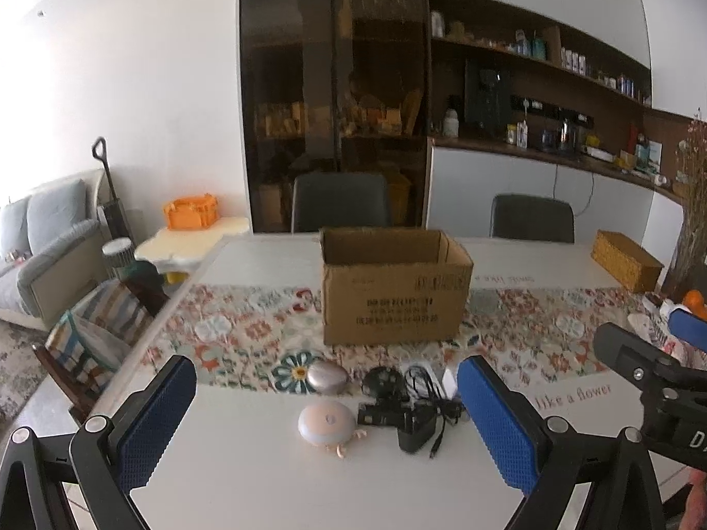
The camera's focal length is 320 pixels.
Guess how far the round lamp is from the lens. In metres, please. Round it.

0.35 m.

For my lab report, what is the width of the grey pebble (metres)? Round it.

0.06 m.

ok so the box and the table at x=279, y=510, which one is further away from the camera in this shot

The box.

